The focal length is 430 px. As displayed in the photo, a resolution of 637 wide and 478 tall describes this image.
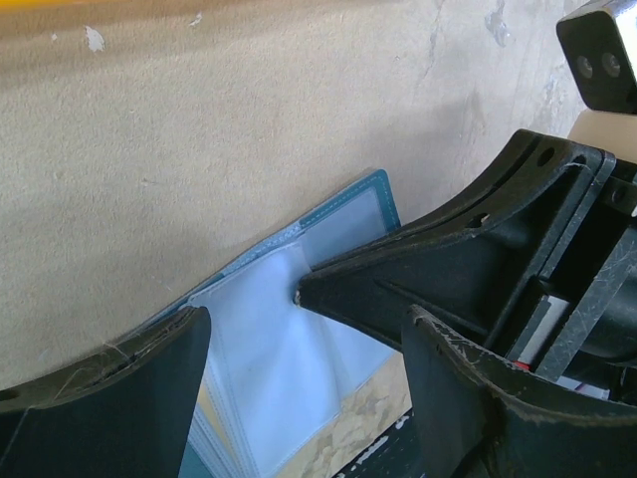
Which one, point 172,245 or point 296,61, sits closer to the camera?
point 172,245

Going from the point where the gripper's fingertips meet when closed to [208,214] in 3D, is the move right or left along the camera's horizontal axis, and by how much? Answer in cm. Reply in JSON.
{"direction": "left", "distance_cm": 3.8}

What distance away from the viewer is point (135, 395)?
0.089 meters

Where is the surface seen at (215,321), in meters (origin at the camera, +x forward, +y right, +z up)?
(0.175, -0.042, -0.034)

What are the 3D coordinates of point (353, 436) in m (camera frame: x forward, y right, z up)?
(0.253, 0.021, -0.118)

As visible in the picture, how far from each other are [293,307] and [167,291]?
6.1cm

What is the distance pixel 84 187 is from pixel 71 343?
5.1 centimetres

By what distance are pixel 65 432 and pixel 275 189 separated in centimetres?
13.4

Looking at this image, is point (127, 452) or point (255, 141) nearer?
point (127, 452)

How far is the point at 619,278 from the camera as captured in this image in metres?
0.143

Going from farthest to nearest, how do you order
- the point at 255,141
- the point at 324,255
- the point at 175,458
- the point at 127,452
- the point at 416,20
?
the point at 416,20 > the point at 324,255 > the point at 255,141 > the point at 175,458 > the point at 127,452

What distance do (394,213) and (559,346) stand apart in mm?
115

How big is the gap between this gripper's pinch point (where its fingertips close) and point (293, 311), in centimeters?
5.3

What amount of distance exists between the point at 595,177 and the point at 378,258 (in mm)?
82

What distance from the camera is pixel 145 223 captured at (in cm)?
15.1

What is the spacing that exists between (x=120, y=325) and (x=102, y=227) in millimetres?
35

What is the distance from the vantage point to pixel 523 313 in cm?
15.5

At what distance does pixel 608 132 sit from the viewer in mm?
168

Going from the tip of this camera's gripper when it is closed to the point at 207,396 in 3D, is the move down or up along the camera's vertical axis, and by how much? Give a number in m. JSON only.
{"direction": "down", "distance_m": 0.039}

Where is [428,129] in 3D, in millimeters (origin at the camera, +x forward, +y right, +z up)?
(259, 67, 66)

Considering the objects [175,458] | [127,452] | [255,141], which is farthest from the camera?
[255,141]

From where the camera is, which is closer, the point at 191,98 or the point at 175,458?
the point at 175,458

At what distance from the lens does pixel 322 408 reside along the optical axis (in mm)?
225

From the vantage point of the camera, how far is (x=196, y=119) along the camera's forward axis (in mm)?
159

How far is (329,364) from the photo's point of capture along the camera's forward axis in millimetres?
224

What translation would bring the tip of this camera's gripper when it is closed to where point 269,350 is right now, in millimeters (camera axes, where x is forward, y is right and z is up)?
(46, -17, -24)

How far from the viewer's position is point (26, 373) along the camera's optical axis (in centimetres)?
13.3
